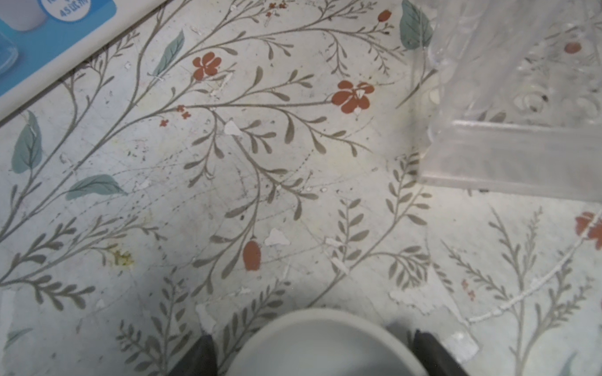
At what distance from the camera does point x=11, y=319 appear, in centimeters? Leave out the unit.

11.8

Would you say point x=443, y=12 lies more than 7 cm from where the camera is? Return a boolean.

true

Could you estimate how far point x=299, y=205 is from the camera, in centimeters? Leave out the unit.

12.1

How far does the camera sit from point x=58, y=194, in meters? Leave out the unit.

0.135

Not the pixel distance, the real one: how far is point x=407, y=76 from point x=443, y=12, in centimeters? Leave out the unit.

4.2

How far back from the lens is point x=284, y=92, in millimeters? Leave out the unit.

140

